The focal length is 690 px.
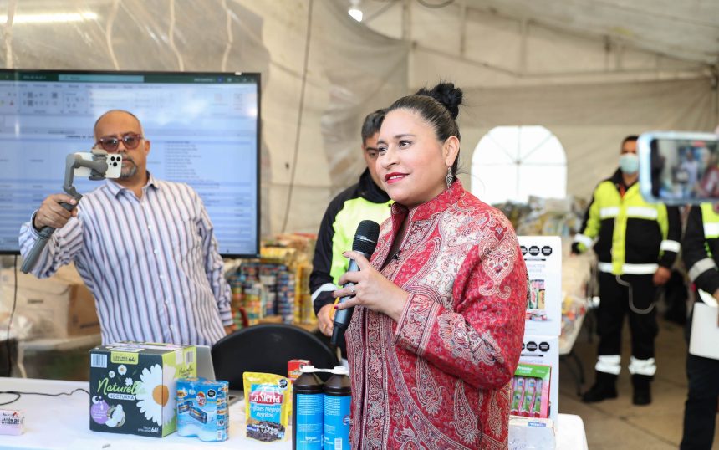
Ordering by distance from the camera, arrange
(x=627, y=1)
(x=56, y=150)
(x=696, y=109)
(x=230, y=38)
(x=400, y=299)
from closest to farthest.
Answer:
(x=400, y=299) → (x=56, y=150) → (x=230, y=38) → (x=627, y=1) → (x=696, y=109)

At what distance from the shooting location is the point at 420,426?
1323mm

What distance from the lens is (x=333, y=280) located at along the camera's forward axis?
9.07 feet

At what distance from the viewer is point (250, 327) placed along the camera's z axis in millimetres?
2428

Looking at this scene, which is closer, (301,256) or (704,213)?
(704,213)

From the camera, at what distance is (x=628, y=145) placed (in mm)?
4832

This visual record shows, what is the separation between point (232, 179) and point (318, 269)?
2.43 feet

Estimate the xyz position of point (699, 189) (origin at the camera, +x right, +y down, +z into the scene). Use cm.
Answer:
(38, -4, 77)

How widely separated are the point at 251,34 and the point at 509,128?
20.7ft

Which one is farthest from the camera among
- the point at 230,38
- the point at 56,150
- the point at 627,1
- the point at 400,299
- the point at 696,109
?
the point at 696,109

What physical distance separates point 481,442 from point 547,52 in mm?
8967

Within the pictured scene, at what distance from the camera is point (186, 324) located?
2701mm

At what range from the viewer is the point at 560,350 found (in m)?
4.07

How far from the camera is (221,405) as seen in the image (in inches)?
71.6

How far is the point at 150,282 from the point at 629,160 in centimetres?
339

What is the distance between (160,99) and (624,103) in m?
7.61

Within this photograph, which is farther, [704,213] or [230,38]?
[230,38]

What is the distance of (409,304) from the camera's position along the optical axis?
1.29 metres

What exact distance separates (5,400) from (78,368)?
1037 millimetres

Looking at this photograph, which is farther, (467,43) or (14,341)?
(467,43)

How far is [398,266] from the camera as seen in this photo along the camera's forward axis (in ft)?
4.70

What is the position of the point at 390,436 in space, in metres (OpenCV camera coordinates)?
(0.06, 0.41, 1.35)

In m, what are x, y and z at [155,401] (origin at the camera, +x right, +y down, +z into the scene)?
(-0.53, 0.46, 1.82)
